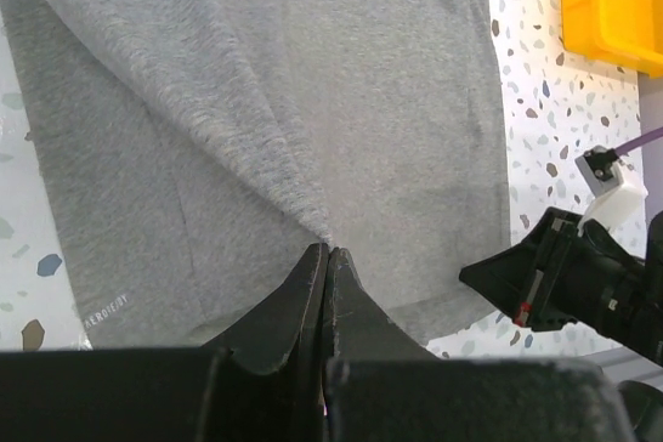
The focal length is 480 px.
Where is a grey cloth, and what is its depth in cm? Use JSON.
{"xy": [183, 27], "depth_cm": 33.0}
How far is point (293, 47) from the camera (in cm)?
41.0
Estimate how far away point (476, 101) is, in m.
0.513
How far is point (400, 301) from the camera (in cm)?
44.3
